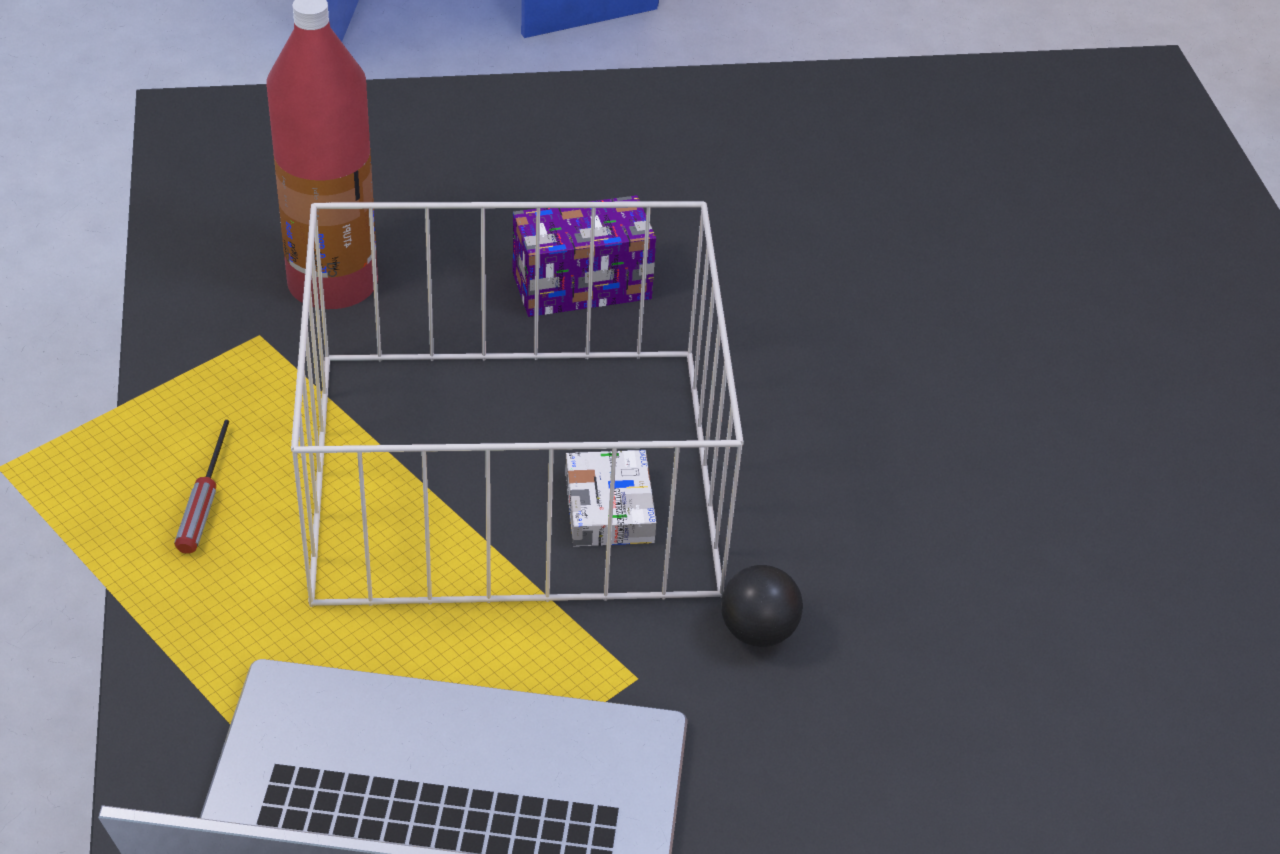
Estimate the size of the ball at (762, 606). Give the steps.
Actual span ≈ 6.5 cm
Edges: (762, 565), (762, 646)
Apparent span = 646 - 565 = 81 px
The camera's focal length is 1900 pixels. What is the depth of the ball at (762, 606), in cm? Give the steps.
Depth = focal length × actual span / apparent span = 1900 × 6.5 / 81 = 152.5 cm
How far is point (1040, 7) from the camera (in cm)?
349.4
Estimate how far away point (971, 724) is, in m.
1.513
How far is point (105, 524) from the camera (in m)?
1.615
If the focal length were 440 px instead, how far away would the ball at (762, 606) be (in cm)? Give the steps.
Depth = focal length × actual span / apparent span = 440 × 6.5 / 81 = 35.3 cm
